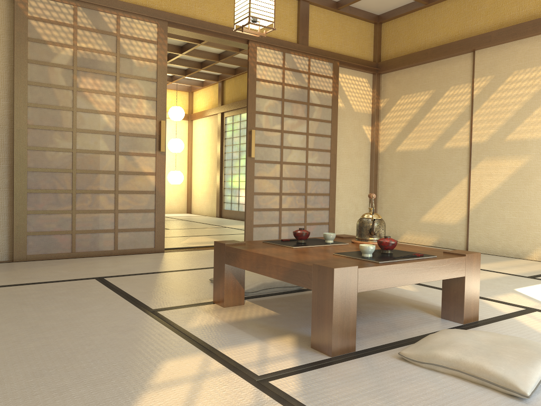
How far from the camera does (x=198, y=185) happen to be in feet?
35.9

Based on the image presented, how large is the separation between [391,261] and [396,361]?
1.46 feet

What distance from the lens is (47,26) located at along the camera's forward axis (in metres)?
3.98

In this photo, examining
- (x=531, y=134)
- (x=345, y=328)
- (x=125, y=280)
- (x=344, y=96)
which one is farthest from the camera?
(x=344, y=96)

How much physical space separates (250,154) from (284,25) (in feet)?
5.34

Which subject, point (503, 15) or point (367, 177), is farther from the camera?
point (367, 177)

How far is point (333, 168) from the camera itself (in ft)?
19.2

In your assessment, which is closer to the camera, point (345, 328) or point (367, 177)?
point (345, 328)

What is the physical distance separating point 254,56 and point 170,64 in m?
4.01

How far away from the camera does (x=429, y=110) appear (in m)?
5.72

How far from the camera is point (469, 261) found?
233cm

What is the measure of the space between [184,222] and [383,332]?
6654mm

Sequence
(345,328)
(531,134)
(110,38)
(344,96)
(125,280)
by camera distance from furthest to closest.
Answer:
(344,96), (531,134), (110,38), (125,280), (345,328)

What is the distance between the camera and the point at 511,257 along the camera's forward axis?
4757 mm

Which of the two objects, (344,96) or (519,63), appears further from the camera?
(344,96)

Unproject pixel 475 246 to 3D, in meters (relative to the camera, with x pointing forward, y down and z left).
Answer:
(5.19, 0.48, -2.27)

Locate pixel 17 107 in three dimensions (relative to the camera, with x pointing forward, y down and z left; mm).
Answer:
(3865, -791, 2090)

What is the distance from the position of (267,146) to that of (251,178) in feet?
1.38

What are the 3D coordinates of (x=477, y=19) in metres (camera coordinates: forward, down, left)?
(5.16, -2.01, -2.28)

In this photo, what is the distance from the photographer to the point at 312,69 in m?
5.62

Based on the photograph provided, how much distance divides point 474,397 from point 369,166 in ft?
16.6

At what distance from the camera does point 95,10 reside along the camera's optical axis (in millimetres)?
4196

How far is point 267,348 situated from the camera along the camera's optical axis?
192cm
